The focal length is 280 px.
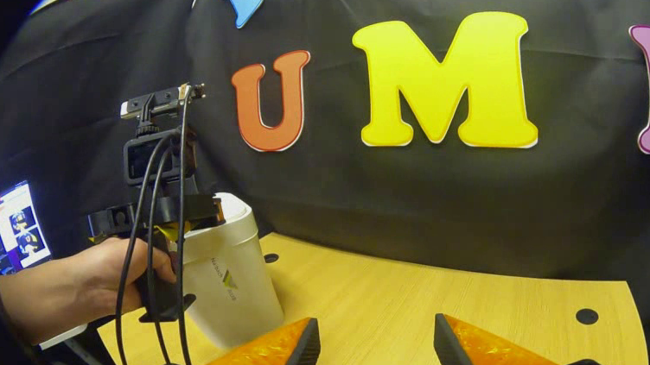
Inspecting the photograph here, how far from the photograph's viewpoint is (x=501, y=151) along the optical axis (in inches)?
16.48

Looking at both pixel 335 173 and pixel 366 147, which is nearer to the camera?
pixel 366 147

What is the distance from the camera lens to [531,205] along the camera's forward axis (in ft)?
1.358

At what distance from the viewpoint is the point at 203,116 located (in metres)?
0.877

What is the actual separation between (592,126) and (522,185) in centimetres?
19.2

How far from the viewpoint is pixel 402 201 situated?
577mm

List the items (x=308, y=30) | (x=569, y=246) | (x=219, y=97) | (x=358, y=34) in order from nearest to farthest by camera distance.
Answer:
(x=569, y=246)
(x=358, y=34)
(x=308, y=30)
(x=219, y=97)

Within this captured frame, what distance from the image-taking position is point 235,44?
740mm

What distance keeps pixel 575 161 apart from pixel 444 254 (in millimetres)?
378

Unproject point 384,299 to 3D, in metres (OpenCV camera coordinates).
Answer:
(0.119, 0.287, 0.536)

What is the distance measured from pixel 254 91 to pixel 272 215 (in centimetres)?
41.6

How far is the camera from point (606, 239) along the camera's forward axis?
327mm

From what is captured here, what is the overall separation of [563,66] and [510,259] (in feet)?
1.551

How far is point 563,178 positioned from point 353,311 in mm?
514

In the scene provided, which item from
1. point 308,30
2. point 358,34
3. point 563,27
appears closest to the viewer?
point 563,27

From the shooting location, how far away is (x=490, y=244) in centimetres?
50.0

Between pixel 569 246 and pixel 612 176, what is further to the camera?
pixel 569 246

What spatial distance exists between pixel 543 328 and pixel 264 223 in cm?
82.4

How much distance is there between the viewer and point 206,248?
37.3cm

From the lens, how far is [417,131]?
1.665 ft

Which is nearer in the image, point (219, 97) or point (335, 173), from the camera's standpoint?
point (335, 173)

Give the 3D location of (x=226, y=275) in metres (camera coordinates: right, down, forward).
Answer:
(-0.164, 0.163, 0.400)

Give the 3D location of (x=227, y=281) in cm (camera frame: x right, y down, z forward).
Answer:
(-16.4, 17.6, 40.2)
